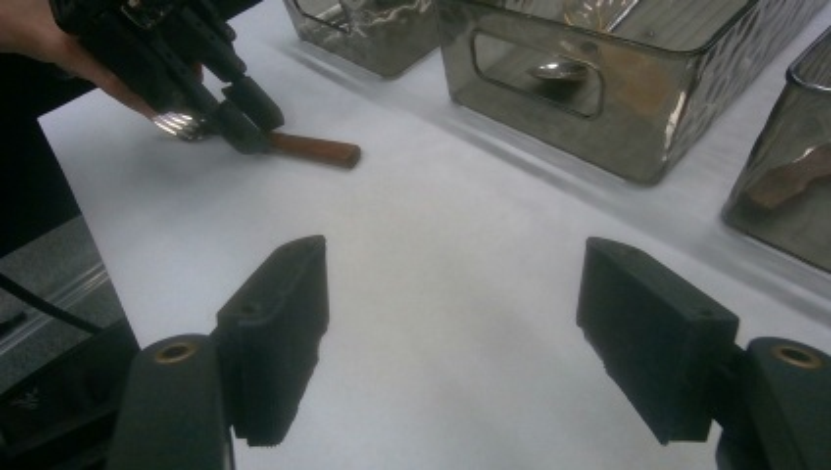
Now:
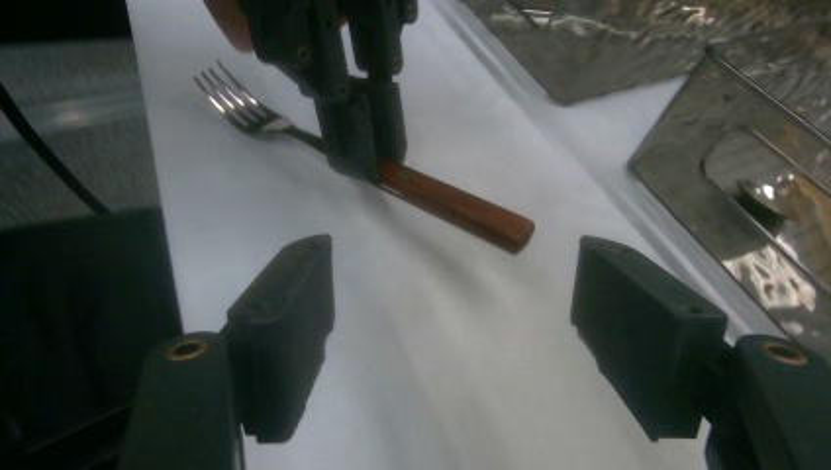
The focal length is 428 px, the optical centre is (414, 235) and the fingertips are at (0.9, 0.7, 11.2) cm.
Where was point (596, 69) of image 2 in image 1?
[402, 40]
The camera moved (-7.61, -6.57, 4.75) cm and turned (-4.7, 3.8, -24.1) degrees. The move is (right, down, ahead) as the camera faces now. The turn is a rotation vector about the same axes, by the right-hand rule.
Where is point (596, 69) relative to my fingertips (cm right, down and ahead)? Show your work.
In image 1: (402, 40)
Lens distortion: small
Corrected for the turn = (402, 40) rotated by (4.7, -3.8, 24.1) degrees = (465, 4)
Shift in x = 465 - 596 = -131 px
Pixels from centre = 465 - 414 = 51 px
Depth = (focal length * move right - pixels from centre * move ahead) / shift = (428 * (-7.61) - 51 * 4.75) / (-131) = (-3257.08 - 242.25) / (-131) = -3499.33 / (-131) = 26.7 cm
Right of the camera ~ 11.5 cm
Down from the camera ~ -10.5 cm
From the fingertips = (right, down, depth) - fingertips = (11.5, -10.5, 26.7) - (0.9, 0.7, 11.2) = (10.6, -11.2, 15.5) cm
Would the fingertips close on that exact spot? no
